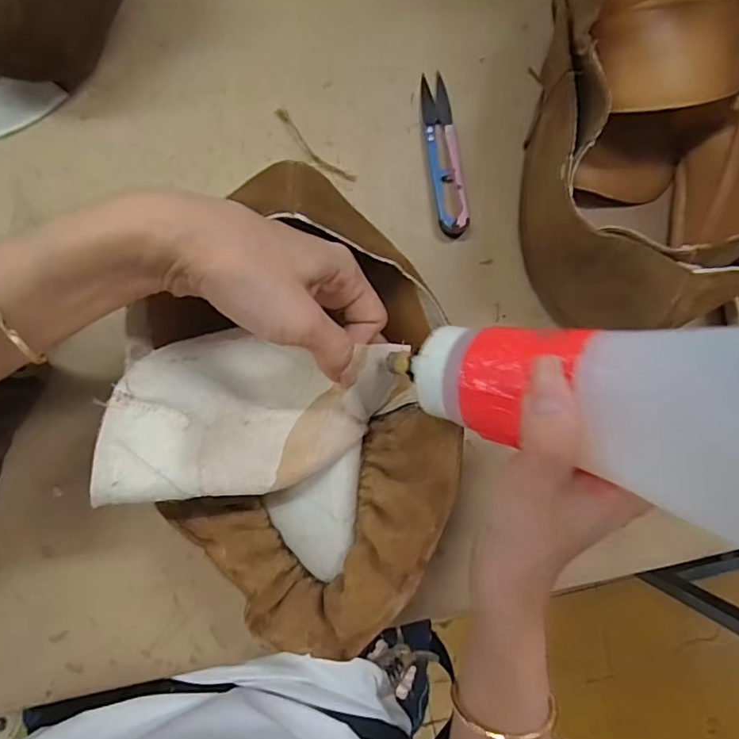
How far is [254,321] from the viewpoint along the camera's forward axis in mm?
230

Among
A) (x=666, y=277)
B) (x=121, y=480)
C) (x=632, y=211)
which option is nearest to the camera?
(x=121, y=480)

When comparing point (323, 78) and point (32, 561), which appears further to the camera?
point (323, 78)

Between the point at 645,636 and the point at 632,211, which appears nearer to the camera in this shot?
the point at 632,211

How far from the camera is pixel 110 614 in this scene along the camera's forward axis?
31.5cm

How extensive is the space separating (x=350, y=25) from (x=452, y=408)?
0.827 feet

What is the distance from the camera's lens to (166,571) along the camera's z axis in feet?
1.059

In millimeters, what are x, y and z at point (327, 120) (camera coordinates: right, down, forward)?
(-26, -152, 347)

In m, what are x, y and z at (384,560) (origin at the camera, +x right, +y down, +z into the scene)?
(0.008, 0.099, 0.280)

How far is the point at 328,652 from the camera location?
11.61 inches

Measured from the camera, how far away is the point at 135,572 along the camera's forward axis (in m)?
0.320

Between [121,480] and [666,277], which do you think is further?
[666,277]

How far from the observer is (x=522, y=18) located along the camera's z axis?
0.371 metres

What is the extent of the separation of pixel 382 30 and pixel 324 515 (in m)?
0.295

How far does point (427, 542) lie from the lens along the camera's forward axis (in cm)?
27.6

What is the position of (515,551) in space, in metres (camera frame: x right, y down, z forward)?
(0.063, 0.079, 0.235)

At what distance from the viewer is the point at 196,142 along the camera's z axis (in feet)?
1.102

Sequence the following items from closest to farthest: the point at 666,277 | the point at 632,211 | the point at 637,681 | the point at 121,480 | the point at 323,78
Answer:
the point at 121,480, the point at 666,277, the point at 323,78, the point at 632,211, the point at 637,681

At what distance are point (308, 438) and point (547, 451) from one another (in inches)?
4.97

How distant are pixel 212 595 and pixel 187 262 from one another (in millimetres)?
214

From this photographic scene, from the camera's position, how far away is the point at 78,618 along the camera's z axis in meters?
0.312

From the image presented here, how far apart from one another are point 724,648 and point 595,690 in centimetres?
28.5

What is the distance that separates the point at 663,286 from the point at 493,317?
0.099 meters
